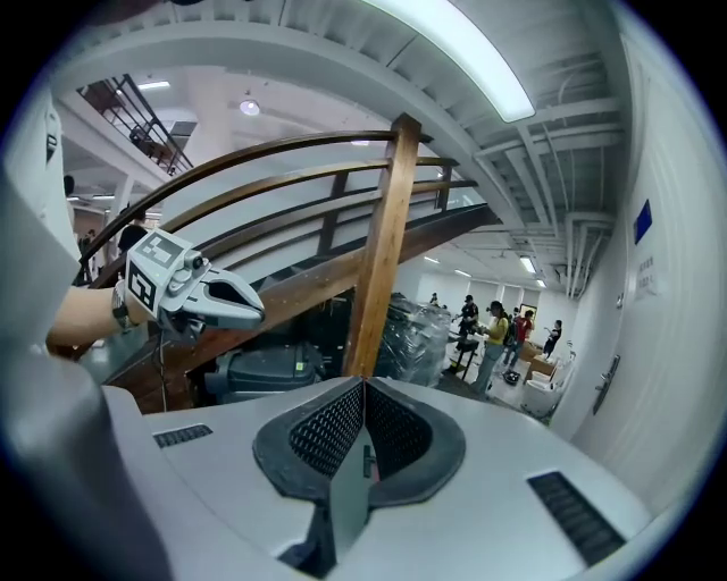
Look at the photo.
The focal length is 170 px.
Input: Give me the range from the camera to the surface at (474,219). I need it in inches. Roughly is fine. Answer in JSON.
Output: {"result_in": 59}
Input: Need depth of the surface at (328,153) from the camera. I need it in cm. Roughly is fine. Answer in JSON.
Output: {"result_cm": 186}
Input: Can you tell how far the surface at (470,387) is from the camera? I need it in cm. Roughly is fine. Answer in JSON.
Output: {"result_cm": 216}
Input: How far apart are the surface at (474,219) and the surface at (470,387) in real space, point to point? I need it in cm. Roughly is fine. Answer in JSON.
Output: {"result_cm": 233}
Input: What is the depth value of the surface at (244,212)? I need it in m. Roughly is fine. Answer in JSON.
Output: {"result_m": 1.63}
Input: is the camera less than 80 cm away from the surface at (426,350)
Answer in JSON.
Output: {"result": false}
